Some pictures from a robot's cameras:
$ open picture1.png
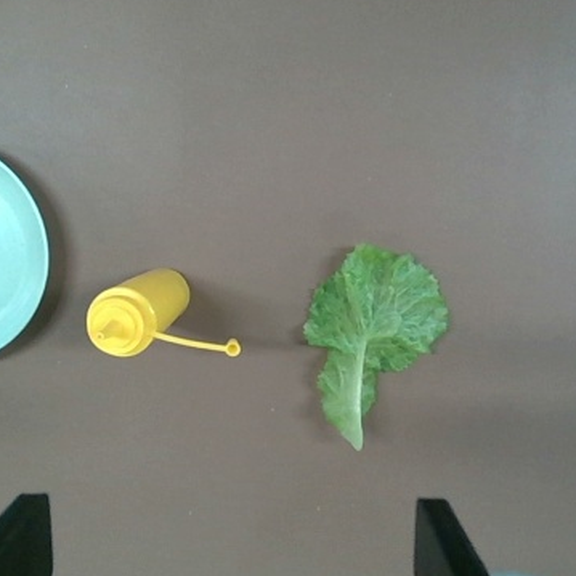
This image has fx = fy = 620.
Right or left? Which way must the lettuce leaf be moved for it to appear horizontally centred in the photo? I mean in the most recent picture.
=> left
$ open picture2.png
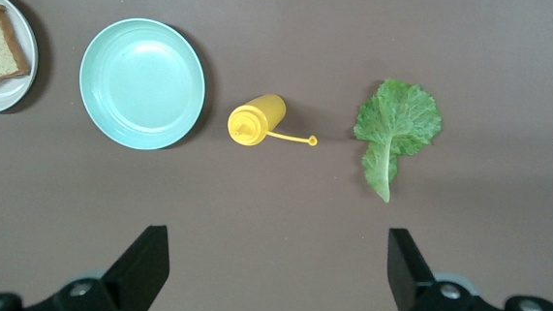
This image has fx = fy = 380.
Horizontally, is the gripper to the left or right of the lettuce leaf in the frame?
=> left
